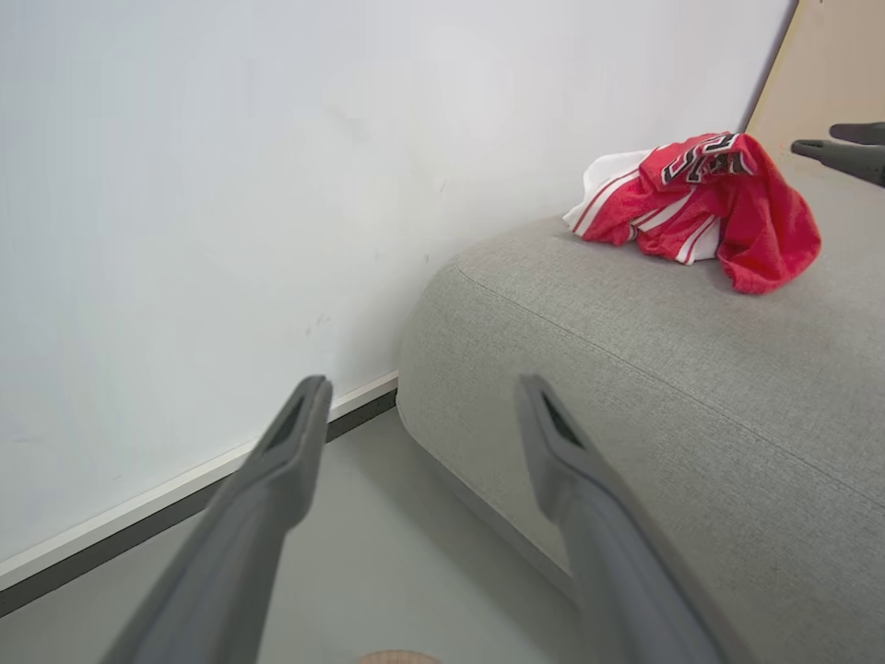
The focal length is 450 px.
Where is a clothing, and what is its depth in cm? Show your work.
Pixel: (695, 196)
Edges: (593, 163), (820, 239)
Apparent size = √((820 - 593)² + (239 - 163)²) = 239 px
Actual size ≈ 22.4 cm
Distance = focal length × actual size / apparent size = 450 × 22.4 / 239 = 42.2 cm
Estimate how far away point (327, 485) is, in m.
0.626
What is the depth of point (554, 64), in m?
0.622
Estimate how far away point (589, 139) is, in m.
0.773
